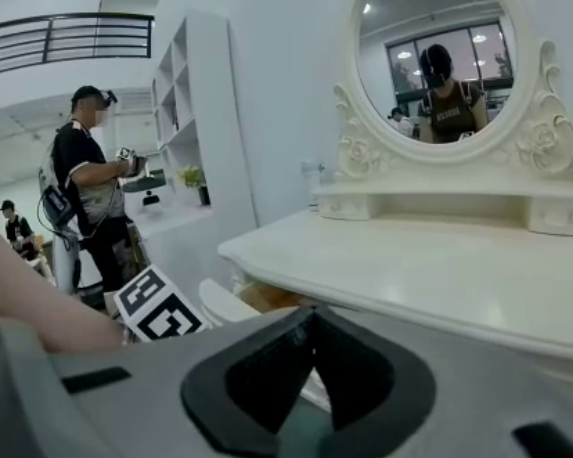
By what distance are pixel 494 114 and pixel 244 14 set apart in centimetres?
124.5

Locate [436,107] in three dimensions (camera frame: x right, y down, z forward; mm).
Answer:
(403, -326, 419)

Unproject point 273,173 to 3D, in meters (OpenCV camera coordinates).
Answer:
(-0.068, -0.271, 1.004)

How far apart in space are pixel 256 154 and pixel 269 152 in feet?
0.364

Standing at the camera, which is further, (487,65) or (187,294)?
(187,294)

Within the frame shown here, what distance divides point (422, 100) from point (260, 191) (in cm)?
87.6

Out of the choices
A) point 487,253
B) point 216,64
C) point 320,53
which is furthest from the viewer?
point 216,64

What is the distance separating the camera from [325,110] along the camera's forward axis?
663mm

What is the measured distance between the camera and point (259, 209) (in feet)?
3.929

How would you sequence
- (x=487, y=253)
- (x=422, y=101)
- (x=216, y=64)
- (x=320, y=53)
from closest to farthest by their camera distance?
1. (x=487, y=253)
2. (x=422, y=101)
3. (x=320, y=53)
4. (x=216, y=64)

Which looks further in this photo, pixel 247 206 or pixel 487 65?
pixel 247 206

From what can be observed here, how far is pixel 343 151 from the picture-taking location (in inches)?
24.90

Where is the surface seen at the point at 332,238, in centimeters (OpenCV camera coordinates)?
(10.9, 2.4, 48.6)

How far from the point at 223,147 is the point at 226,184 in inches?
7.92

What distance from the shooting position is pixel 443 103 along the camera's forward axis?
0.403 metres

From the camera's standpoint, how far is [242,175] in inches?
45.54

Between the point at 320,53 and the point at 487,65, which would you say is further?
the point at 320,53

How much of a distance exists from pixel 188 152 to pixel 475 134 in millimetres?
1763

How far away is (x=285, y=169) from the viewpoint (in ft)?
3.046

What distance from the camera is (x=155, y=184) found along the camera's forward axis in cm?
198.6

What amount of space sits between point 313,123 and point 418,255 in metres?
0.617

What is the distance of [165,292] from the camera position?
0.709 feet

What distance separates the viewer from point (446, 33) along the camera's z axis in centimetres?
31.0
